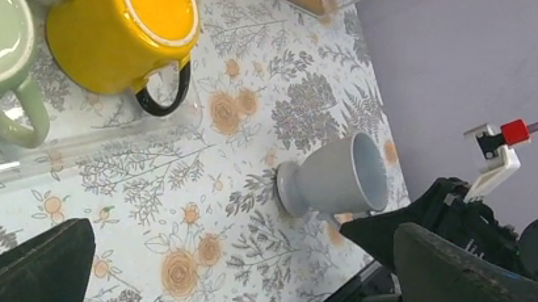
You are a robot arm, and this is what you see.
**Which way must the camera pan, right or left, for the yellow mug near (127,24) to leave the frame without ever passing the middle? Format: JSON**
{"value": "right"}

**Suppose an object were set at the exact midpoint of the white mug near (343,179) and the yellow mug near (127,24). Would it show up left of the white mug near (343,179) in the image? Format: JSON**
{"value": "yes"}

**With only the camera's flash lighting them and equally reflective surfaces, which should I tell someone will look dimmer, the yellow mug near (127,24) or the white mug near (343,179)? Format: JSON**
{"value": "the white mug"}

